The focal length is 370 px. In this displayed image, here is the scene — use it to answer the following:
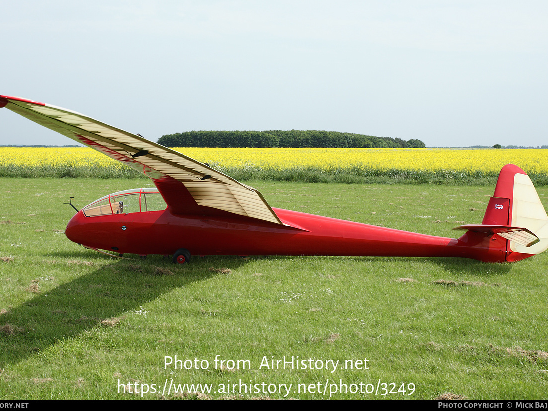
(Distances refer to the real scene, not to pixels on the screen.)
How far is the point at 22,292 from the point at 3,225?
20.8 ft

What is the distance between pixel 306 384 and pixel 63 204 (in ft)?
46.7

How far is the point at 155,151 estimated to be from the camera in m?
4.63

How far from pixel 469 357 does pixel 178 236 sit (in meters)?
5.25

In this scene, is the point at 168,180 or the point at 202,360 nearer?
the point at 202,360

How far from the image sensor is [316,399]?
3513 mm

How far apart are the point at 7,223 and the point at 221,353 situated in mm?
10182

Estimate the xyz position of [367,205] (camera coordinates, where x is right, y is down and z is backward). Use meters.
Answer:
(3.85, -0.01, -15.48)

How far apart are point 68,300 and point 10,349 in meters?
1.41

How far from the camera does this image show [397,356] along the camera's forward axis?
421 cm

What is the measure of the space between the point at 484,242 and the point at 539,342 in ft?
9.83

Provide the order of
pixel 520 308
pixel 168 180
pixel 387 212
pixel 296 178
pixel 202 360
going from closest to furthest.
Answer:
pixel 202 360
pixel 520 308
pixel 168 180
pixel 387 212
pixel 296 178

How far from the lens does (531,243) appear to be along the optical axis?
6.52 m

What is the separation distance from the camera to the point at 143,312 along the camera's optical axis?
5.26 metres

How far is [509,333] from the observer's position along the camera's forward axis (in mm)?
4719

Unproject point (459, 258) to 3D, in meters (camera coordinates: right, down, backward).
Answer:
(3.81, 1.09, -7.76)

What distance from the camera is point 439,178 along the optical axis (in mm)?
24702

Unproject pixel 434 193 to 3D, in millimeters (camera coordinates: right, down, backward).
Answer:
(8349, -635, -19649)

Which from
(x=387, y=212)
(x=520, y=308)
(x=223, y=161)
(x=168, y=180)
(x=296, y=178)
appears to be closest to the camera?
(x=520, y=308)

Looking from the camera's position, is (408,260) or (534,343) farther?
(408,260)

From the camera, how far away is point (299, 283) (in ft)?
21.3

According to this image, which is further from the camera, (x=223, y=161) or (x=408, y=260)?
(x=223, y=161)

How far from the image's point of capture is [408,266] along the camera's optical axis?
7.39 meters
